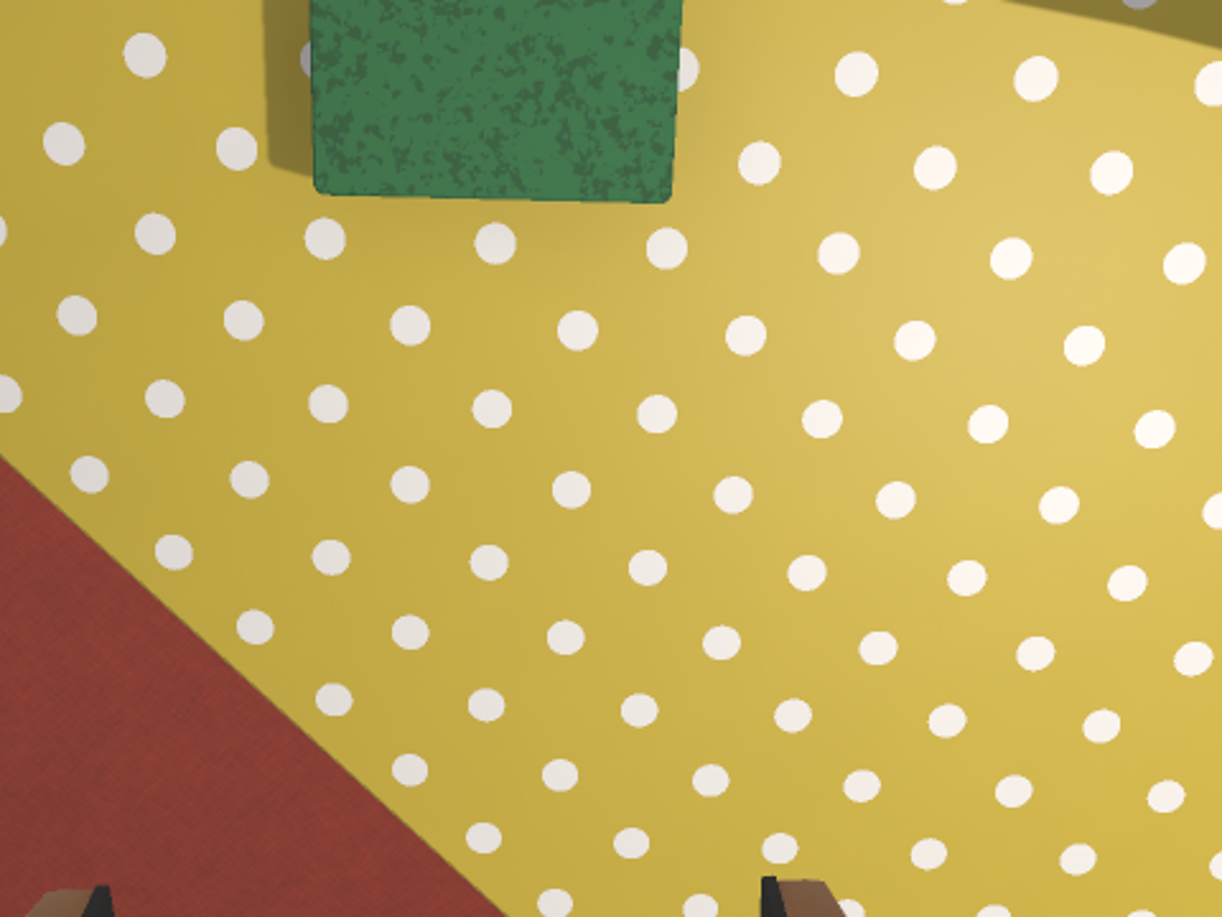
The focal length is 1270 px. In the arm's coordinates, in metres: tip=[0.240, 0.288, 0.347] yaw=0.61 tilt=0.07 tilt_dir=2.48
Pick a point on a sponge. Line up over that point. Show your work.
Sponge: at (495, 98)
Going straight down, the gripper lands at: (519, 304)
Offset right in the picture ≈ -0.006 m
Offset up in the picture ≈ 0.070 m
Picture right, in the arm's axes = (cos(yaw), sin(yaw)) = (cos(0.61), sin(0.61)) = (0.820, 0.573)
Picture up, in the arm's axes = (-sin(yaw), cos(yaw)) = (-0.573, 0.820)
Move = offset right · picture right + offset up · picture up = -0.006 · (0.820, 0.573) + 0.070 · (-0.573, 0.820) = (-0.045, 0.054) m
New position = tip + move = (0.240, 0.288) + (-0.045, 0.054) = (0.195, 0.342) m
Length of the move = √((-0.045)² + 0.054²) = 0.070 m
Lined up before moving (within 0.02 m)? 0.070 ≥ 0.02, so no
